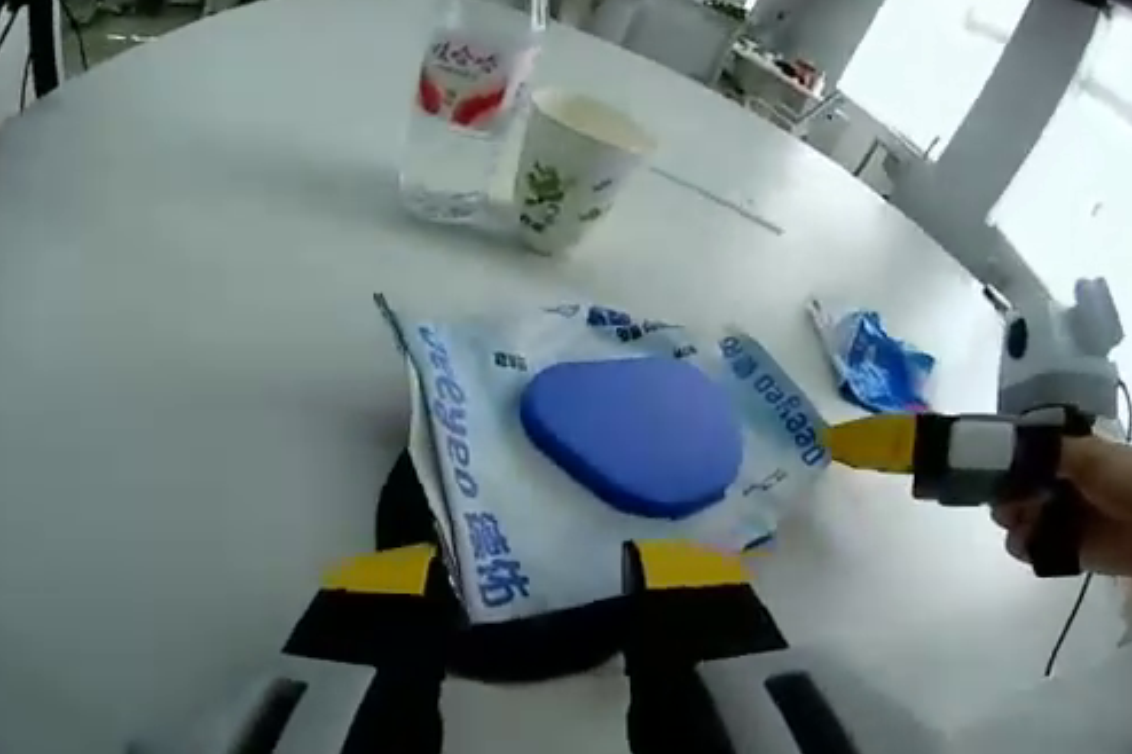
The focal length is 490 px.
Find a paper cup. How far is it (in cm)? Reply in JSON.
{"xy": [583, 147], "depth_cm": 22.6}
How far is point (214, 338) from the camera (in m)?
0.17
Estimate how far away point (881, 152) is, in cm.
231.7
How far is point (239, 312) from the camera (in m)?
0.18
